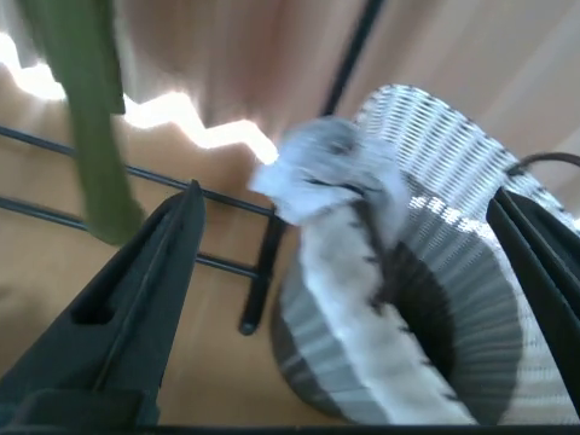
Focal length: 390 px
From the camera's point of view, is the point at x=463, y=371 or the point at x=249, y=219 farther away?
1. the point at x=463, y=371
2. the point at x=249, y=219
Answer: 2
From the camera's point of view, is the point at x=512, y=92 or the point at x=384, y=399 farther away?
1. the point at x=384, y=399
2. the point at x=512, y=92
Answer: 2
From the camera's point of view, is the point at x=445, y=173 or the point at x=392, y=225 farther away?
1. the point at x=445, y=173
2. the point at x=392, y=225
Answer: 1
